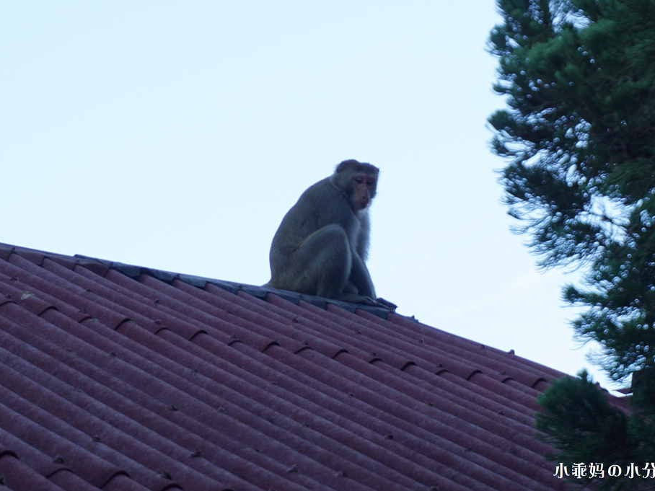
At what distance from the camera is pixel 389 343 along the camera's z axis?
42.7 ft

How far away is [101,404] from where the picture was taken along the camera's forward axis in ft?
27.6

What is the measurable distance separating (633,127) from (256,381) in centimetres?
329

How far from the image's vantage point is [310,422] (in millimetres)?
9266

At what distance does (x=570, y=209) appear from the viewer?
807 centimetres

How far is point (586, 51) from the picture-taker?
299 inches

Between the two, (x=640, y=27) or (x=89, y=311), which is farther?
(x=89, y=311)

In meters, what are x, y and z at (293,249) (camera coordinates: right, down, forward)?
(-0.30, 0.04, 16.41)

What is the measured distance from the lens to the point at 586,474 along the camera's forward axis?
710 cm

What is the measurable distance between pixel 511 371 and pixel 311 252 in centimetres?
348

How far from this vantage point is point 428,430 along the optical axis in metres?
9.87

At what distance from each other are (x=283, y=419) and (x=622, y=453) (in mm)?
2572

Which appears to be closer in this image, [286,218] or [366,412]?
[366,412]

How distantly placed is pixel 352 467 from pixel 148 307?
3692 millimetres

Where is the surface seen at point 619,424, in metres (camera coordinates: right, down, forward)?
(1.12, 0.69, 7.00)

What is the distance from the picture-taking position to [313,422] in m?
9.29

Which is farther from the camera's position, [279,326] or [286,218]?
[286,218]

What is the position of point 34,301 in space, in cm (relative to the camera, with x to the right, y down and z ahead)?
(-171, 33, 1066)

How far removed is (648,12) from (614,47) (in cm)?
45

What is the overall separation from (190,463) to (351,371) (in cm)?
350

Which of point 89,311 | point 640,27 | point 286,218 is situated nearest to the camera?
point 640,27

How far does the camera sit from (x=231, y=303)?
13135 millimetres

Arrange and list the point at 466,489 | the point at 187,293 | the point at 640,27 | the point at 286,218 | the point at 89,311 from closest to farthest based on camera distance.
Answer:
the point at 640,27
the point at 466,489
the point at 89,311
the point at 187,293
the point at 286,218
